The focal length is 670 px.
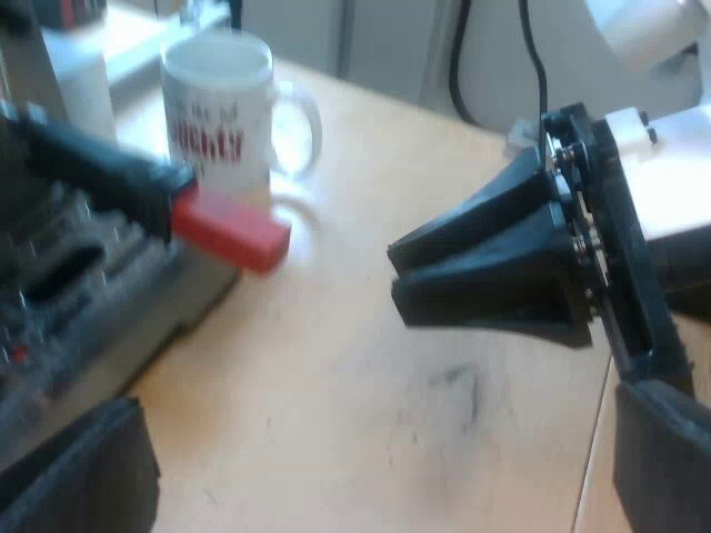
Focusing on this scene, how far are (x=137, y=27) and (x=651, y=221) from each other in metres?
0.644

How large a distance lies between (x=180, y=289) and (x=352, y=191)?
0.207m

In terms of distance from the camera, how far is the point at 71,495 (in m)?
0.090

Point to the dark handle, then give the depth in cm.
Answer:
(89,161), 28.8 cm

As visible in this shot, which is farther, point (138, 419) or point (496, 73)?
point (496, 73)

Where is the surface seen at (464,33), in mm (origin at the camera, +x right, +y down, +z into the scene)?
(196, -487, 1321)

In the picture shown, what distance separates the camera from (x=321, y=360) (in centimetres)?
42.6

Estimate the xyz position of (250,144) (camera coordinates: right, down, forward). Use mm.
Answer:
(-87, -105, 513)

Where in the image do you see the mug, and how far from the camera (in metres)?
[217, 111], 0.481 metres

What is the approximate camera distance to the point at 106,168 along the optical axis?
28.5cm

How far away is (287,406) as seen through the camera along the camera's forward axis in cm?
39.7

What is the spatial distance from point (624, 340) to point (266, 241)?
13.8cm

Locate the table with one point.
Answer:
[367,376]

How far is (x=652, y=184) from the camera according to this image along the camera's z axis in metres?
0.234

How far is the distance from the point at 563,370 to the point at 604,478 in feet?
0.259

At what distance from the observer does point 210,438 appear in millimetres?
376

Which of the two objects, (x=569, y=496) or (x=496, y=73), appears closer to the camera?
(x=569, y=496)

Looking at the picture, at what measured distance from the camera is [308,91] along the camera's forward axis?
0.675 meters

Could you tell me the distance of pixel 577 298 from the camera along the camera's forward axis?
0.240 metres

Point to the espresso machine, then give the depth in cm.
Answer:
(67,278), 37.5 cm

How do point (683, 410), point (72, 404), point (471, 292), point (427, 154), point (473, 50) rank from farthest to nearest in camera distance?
point (473, 50), point (427, 154), point (72, 404), point (471, 292), point (683, 410)
